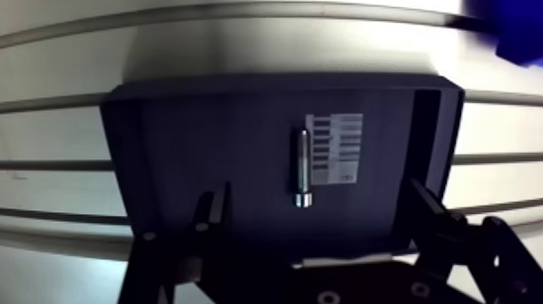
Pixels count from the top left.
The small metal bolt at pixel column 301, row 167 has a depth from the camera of 21.7 cm.
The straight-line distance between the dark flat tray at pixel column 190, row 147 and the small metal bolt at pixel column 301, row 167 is 7.1 cm.
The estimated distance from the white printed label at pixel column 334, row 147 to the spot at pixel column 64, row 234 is 23.6 cm.
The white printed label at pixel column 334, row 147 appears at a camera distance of 22.1 cm.
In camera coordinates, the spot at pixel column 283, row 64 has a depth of 20.1 cm.
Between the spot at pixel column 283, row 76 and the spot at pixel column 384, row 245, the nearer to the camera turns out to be the spot at pixel column 283, row 76.
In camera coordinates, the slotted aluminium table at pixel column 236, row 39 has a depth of 19.4 cm.
